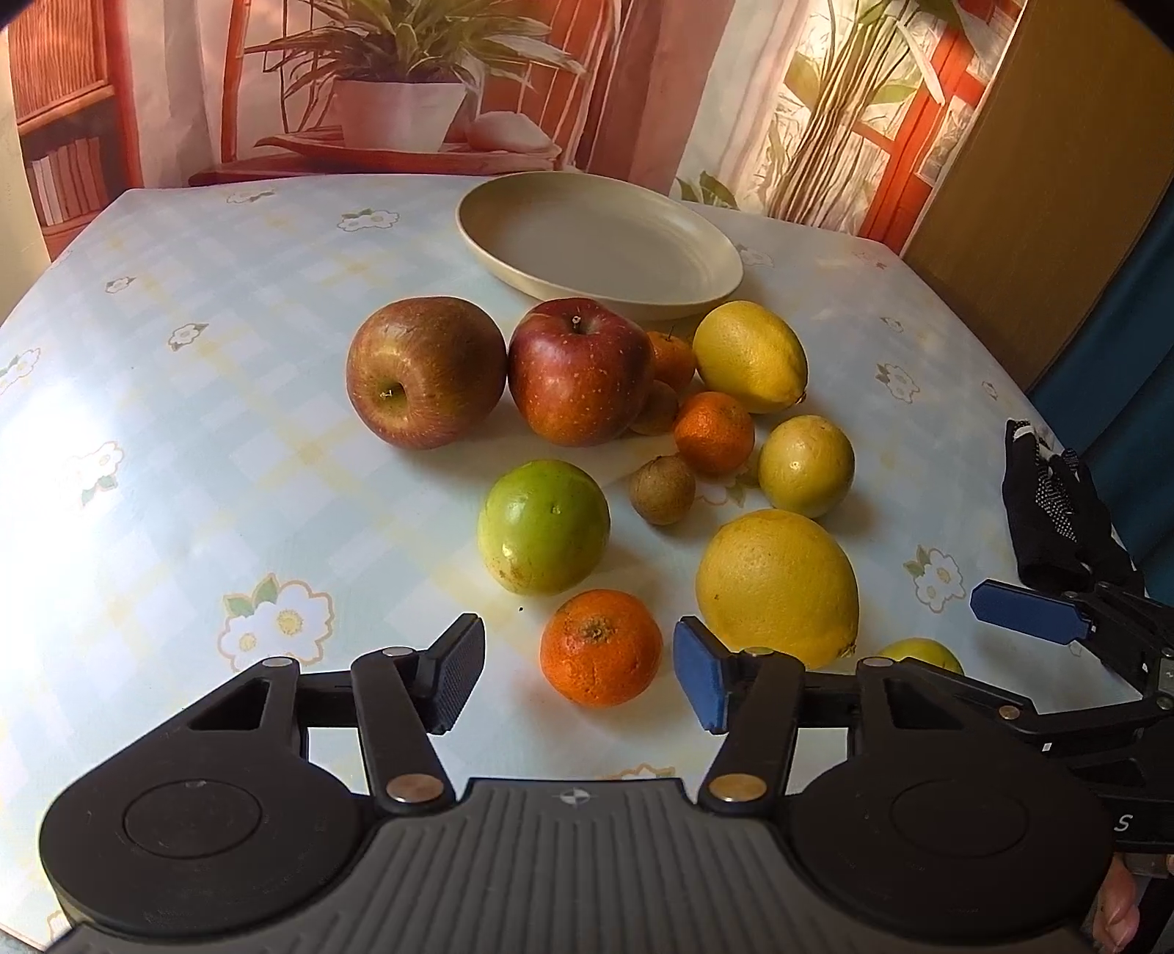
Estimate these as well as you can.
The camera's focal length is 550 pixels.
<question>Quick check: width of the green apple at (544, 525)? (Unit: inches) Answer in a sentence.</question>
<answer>The green apple at (544, 525) has a width of 2 inches.</answer>
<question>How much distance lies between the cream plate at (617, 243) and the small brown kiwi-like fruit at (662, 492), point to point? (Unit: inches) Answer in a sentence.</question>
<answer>distance from the cream plate at (617, 243) to the small brown kiwi-like fruit at (662, 492) is roughly 9 inches</answer>
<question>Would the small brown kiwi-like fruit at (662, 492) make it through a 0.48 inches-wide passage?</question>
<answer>no</answer>
